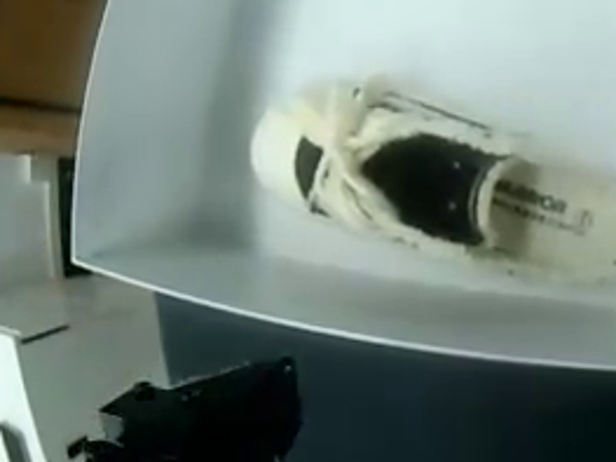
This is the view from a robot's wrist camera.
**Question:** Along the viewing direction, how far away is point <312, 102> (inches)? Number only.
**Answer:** 11.6

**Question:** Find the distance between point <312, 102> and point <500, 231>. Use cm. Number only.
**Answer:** 14.2

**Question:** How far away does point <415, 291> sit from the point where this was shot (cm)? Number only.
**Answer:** 30.7

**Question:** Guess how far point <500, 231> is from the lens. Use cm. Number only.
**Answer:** 29.4

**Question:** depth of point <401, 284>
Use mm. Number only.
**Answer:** 328

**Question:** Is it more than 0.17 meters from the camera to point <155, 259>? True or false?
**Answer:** true

